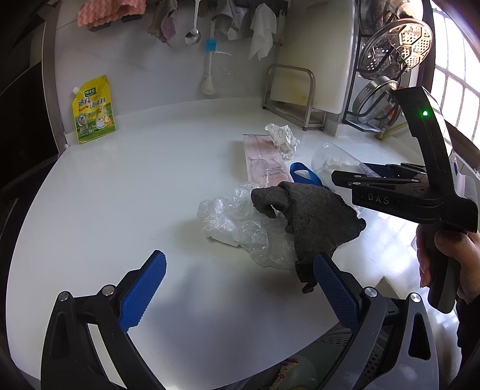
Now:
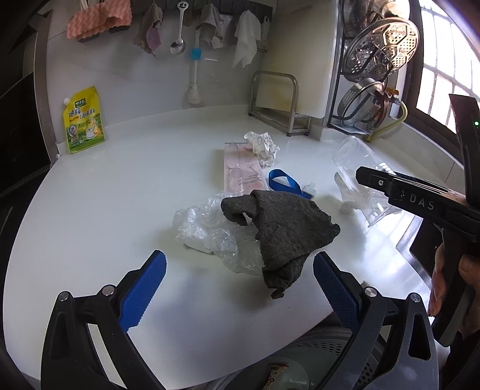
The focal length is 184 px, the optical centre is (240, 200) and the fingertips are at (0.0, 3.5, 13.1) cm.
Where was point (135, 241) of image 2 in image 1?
[152, 236]
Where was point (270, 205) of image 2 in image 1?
[302, 197]
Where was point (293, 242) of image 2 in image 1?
[325, 236]
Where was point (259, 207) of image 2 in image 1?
[291, 198]
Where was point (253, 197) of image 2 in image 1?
[283, 189]
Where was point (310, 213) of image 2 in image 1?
[337, 206]
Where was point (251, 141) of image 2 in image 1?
[272, 133]
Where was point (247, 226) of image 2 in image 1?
[275, 219]
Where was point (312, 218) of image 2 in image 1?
[339, 211]
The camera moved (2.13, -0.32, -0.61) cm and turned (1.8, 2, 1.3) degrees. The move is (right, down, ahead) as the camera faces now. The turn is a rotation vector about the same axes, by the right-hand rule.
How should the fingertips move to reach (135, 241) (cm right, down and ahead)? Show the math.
Same point in image 1: (152, 236)
Lens distortion: too large to triangulate
Depth by eye ≈ 18.0 cm
Right of the camera ≈ -11.8 cm
Down from the camera ≈ 4.6 cm
From the fingertips = (right, down, depth) − fingertips = (-11.8, 4.6, 18.0) − (0.0, 3.5, 13.1) = (-11.8, 1.1, 4.9) cm
Would the fingertips close on that exact spot? no
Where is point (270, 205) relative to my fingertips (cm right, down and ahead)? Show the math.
Same point in image 1: (302, 197)
Lens distortion: small
Corrected for the turn = (302, 197) rotated by (-1.8, -2, -1.3) degrees = (295, 201)
Parallax in x = 295 − 270 = 25 px
Pixels from centre = 295 − 240 = 55 px
Depth = (focal length × move right − pixels from centre × move ahead) ÷ parallax = (184 × 2.13 − 55 × (-0.61)) ÷ 25 = (391.92 − (-33.55)) ÷ 25 = 425.47 ÷ 25 = 17.0 cm
Right of the camera = (x − centre x) × depth ÷ focal length = (270 − 240) × 17.0 ÷ 184 = 2.8 cm
Down from the camera = (y − centre y) × depth ÷ focal length = (205 − 200) × 17.0 ÷ 184 = 0.5 cm
From the fingertips = (right, down, depth) − fingertips = (2.8, 0.5, 17.0) − (0.0, 3.5, 13.1) = (2.8, -3.0, 3.9) cm
Would the fingertips close on that exact spot? no
